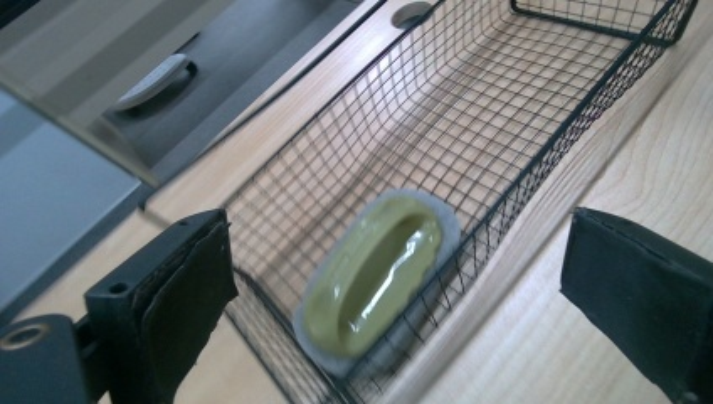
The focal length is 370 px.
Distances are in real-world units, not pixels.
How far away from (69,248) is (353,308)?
1.463 meters

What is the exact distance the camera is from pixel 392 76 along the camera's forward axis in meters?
0.371

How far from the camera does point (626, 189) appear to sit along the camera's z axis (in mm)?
242

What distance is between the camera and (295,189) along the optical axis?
1.114 feet

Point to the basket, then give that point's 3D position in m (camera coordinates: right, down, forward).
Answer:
[538, 159], at (0.102, -0.024, 0.204)

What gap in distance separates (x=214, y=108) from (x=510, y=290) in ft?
5.190

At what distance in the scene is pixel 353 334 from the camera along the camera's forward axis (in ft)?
0.728

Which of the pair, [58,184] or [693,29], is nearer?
[693,29]

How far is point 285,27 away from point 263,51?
164 mm

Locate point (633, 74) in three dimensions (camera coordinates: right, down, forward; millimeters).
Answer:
(216, -100, 284)

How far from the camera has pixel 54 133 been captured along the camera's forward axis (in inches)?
43.00

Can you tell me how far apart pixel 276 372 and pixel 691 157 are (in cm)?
31.8

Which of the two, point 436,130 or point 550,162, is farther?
point 436,130

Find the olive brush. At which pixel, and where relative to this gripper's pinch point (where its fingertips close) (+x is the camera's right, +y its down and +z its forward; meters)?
(375, 278), offset (0.002, 0.040, 0.115)

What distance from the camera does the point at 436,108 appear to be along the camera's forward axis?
0.331m

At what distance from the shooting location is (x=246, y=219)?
1.117 feet

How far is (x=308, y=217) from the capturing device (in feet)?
1.038

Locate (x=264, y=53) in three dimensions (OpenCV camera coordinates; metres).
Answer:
(-0.422, -0.683, 1.666)
